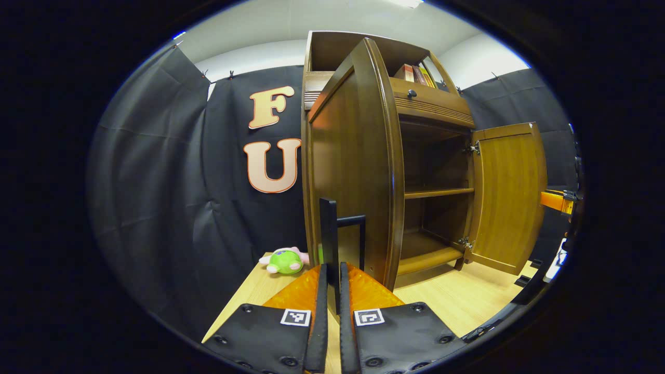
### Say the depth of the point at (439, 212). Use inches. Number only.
25.1

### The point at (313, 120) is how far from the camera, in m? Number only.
0.338

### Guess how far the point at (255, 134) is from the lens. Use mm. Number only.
820

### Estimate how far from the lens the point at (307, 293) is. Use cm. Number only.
8.6

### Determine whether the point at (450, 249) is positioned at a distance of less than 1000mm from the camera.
yes

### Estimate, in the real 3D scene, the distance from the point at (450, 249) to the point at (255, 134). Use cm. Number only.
114.7

